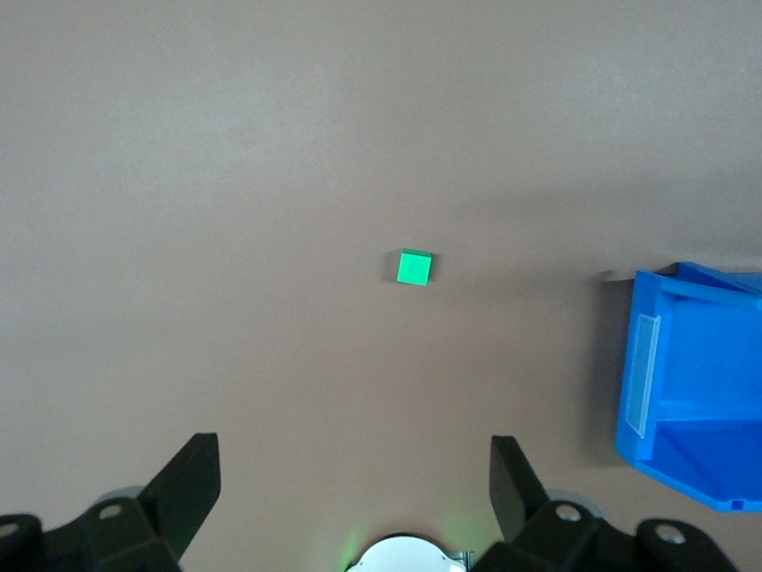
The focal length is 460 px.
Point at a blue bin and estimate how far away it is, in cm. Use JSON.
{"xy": [688, 426], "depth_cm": 62.1}
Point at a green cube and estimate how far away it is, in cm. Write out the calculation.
Location: (413, 261)
Opposite edges: (411, 284), (417, 250)
Size in pixels = √((417 - 411)² + (284 - 250)²) = 35 px
Actual size ≈ 4.2 cm
Distance from the camera = focal length · actual size / size in pixels = 460 · 4.2 / 35 = 55.2 cm
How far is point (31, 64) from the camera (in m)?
0.538
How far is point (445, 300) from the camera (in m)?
0.592
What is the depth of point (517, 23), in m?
0.506
